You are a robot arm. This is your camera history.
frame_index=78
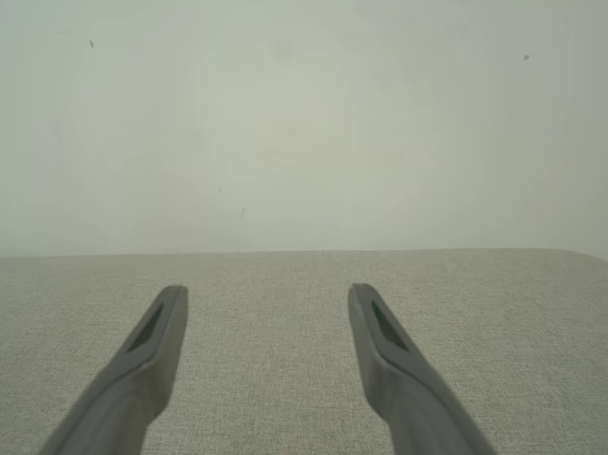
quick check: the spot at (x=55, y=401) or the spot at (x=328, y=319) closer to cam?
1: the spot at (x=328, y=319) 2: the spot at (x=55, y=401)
2: the spot at (x=55, y=401)
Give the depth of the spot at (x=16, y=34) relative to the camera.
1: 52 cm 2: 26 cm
1: 52 cm
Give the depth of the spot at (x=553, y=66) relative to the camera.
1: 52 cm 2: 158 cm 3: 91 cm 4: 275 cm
1: 52 cm
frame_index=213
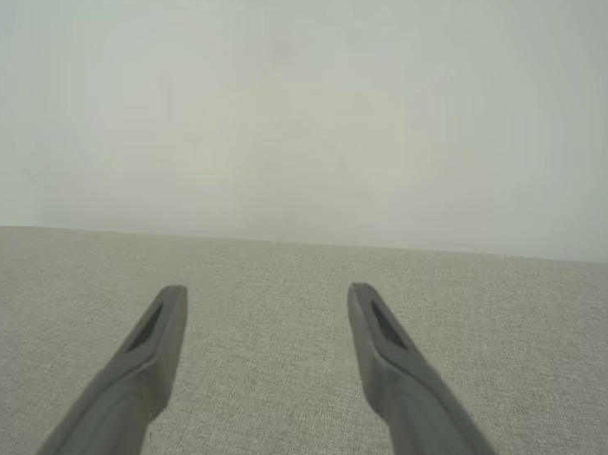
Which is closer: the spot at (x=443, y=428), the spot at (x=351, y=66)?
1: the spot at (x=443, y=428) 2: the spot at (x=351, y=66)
1: the spot at (x=443, y=428)
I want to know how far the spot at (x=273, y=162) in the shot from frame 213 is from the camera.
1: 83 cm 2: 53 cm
2: 53 cm
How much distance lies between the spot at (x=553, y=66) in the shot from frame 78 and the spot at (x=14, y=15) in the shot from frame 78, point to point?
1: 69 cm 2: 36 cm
1: 69 cm
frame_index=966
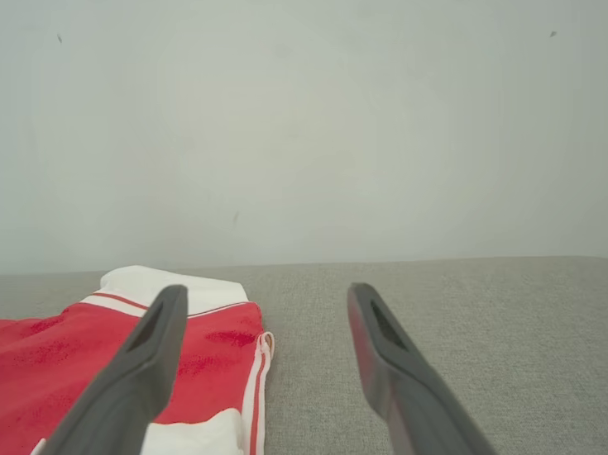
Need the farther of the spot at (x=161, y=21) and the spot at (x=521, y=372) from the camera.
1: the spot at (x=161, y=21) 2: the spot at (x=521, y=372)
1: the spot at (x=161, y=21)
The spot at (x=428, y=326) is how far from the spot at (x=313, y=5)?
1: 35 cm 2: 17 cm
1: 35 cm
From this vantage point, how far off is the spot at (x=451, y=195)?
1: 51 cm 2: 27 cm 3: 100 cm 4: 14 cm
1: 51 cm
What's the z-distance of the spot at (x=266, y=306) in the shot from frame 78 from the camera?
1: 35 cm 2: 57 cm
1: 35 cm
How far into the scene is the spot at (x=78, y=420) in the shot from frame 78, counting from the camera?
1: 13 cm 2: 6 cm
2: 6 cm
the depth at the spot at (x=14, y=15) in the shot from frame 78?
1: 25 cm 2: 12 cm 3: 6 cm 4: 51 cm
4: 51 cm
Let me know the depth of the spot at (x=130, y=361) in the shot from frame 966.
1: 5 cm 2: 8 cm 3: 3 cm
2: 8 cm
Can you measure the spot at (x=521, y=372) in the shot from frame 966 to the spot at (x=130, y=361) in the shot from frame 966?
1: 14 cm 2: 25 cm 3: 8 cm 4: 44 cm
2: 25 cm
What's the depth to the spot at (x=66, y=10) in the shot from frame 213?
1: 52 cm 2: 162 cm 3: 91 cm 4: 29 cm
1: 52 cm
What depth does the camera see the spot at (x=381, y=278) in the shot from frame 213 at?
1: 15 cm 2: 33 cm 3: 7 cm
2: 33 cm
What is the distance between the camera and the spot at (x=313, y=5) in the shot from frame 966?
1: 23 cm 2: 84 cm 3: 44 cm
3: 44 cm
